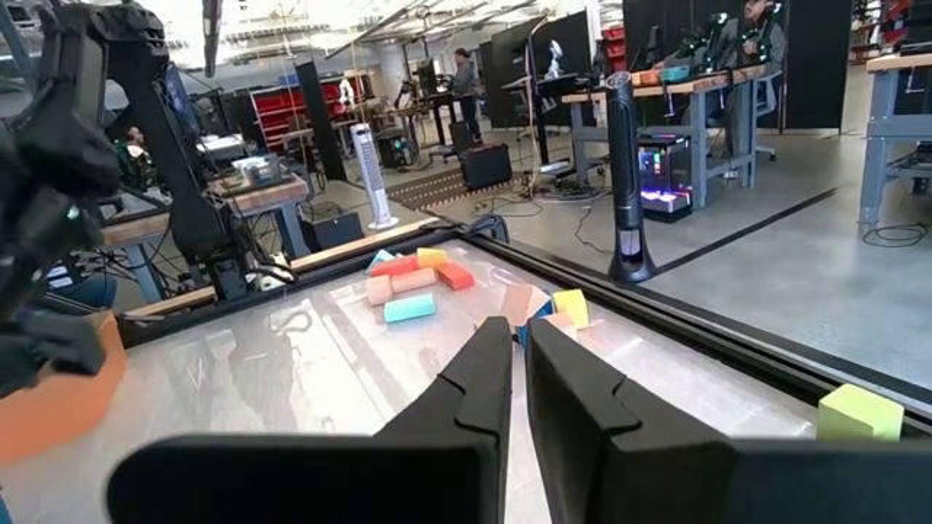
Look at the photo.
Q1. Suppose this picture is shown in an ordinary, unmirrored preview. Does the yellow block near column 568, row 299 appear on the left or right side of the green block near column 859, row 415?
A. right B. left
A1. B

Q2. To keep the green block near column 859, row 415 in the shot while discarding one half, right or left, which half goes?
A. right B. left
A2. B

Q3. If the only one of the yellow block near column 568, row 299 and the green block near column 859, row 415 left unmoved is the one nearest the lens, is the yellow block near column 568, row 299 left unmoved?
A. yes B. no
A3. B

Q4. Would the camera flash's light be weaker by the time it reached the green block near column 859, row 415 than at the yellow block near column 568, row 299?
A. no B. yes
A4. A

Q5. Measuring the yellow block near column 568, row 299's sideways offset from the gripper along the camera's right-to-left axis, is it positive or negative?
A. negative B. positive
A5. A

